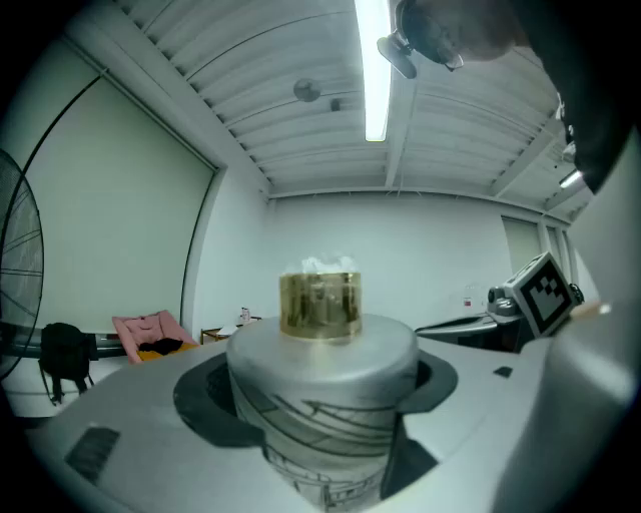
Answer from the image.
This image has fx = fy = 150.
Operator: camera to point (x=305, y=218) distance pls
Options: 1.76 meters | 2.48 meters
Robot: 2.48 meters
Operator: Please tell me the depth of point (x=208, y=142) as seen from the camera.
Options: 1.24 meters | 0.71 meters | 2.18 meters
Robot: 1.24 meters
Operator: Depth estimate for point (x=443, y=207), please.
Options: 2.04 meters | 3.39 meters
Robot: 2.04 meters
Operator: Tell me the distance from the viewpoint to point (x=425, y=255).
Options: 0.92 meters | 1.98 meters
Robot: 1.98 meters
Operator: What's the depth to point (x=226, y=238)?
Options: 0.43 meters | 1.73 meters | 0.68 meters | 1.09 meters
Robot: 1.73 meters
